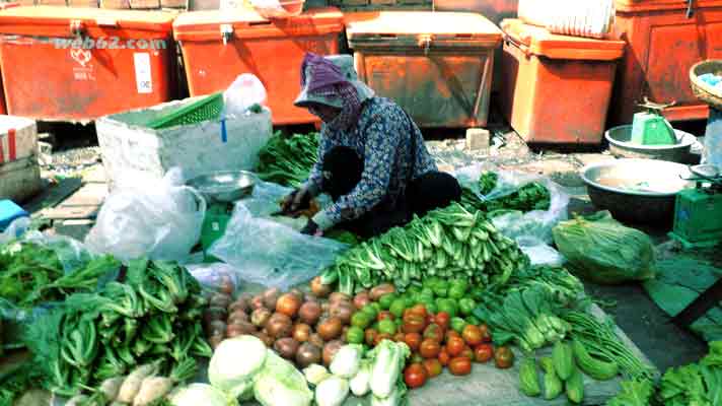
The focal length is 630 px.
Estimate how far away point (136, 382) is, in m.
2.348
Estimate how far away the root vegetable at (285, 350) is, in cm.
266.5
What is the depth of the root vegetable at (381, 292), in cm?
297.9
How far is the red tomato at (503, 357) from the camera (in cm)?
260.7
